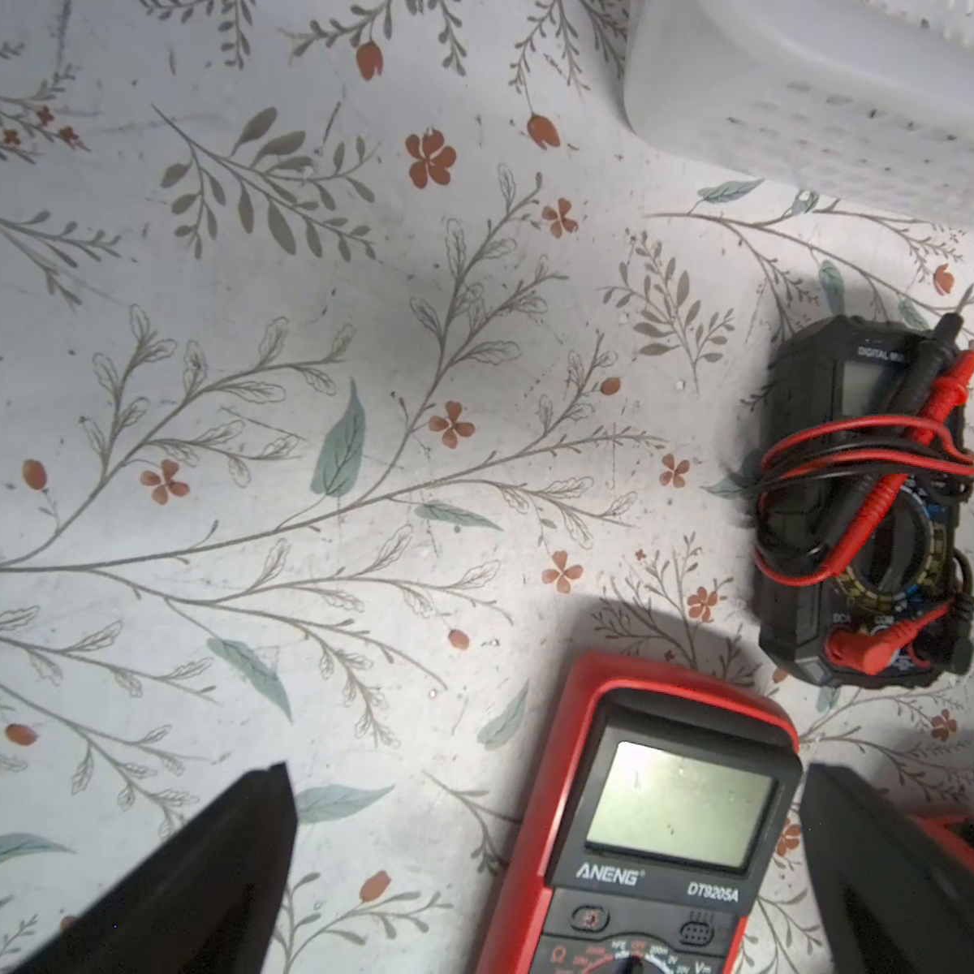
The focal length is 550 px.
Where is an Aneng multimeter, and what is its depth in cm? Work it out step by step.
Location: (667, 776)
Edges: (528, 804), (762, 877)
Span in pixels = √((762 − 528)² + (877 − 804)²) = 245 px
Actual span ≈ 8.6 cm
Distance from the camera = focal length × actual span / span in pixels = 550 × 8.6 / 245 = 19.3 cm
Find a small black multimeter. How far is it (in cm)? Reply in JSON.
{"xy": [841, 367], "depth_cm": 18.4}
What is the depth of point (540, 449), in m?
0.192
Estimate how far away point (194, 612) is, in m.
0.170
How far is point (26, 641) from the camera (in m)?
0.159
